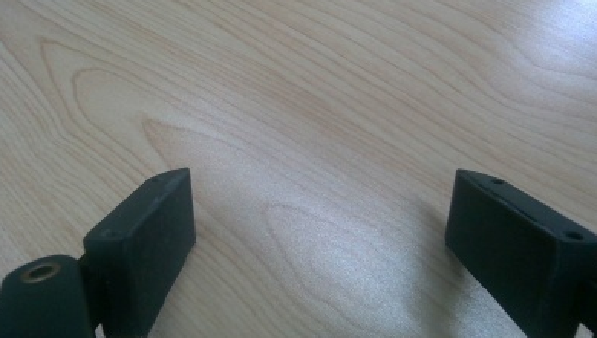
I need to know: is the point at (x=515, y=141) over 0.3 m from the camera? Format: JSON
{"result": false}
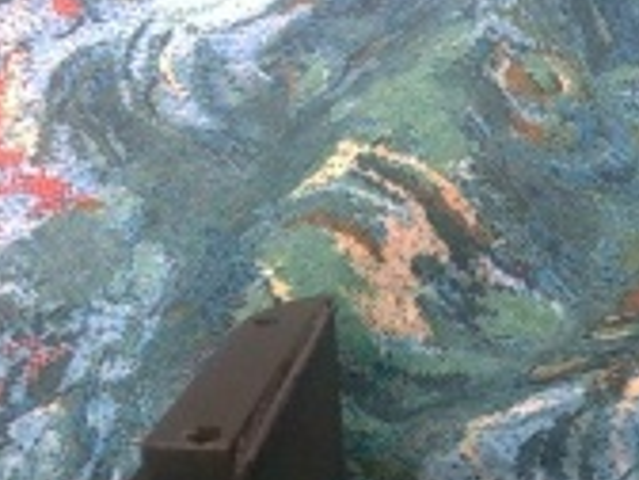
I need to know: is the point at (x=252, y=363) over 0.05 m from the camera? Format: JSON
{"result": true}
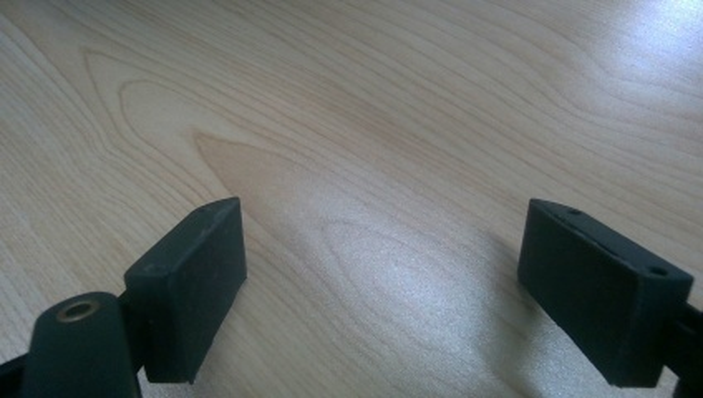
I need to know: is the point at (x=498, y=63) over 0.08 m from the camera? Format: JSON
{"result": true}
